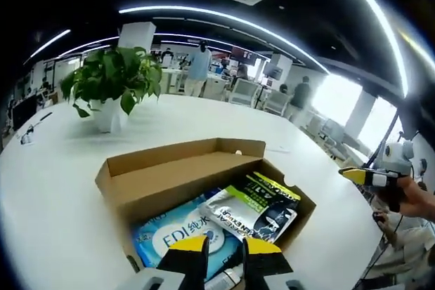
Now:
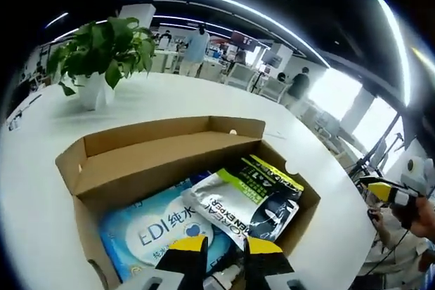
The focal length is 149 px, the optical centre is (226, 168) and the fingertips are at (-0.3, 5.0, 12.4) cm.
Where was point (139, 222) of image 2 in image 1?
[164, 230]
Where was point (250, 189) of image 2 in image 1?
[253, 201]
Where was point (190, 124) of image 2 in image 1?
[201, 146]
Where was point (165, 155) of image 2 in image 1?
[182, 175]
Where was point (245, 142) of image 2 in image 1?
[249, 162]
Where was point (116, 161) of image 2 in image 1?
[141, 181]
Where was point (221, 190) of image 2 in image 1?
[230, 203]
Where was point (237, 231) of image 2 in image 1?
[243, 234]
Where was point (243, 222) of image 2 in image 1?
[248, 227]
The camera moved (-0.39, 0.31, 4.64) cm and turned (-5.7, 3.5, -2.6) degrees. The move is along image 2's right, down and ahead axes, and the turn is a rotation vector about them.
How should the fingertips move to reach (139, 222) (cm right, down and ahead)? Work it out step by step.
Same point in image 1: (164, 230)
Lens distortion: too large to triangulate
Estimated depth ≈ 13.8 cm
Right of the camera ≈ -9.7 cm
Down from the camera ≈ 6.1 cm
From the fingertips = (right, down, depth) − fingertips = (-9.7, 6.1, 13.8) − (-0.3, 5.0, 12.4) = (-9.4, 1.1, 1.4) cm
Between the fingers? no
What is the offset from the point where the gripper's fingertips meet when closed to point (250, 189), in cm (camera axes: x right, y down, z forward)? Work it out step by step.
Same point in image 1: (253, 201)
Lens distortion: small
With the camera's turn undone = (253, 201) rotated by (5.7, -3.5, 2.6) degrees = (242, 186)
Shift in x = 242 − 250 = -8 px, too small to triangulate
Estimated depth ≈ 20.0 cm
Right of the camera ≈ 3.4 cm
Down from the camera ≈ 2.8 cm
From the fingertips = (right, down, depth) − fingertips = (3.4, 2.8, 20.0) − (-0.3, 5.0, 12.4) = (3.7, -2.2, 7.6) cm
Between the fingers? no
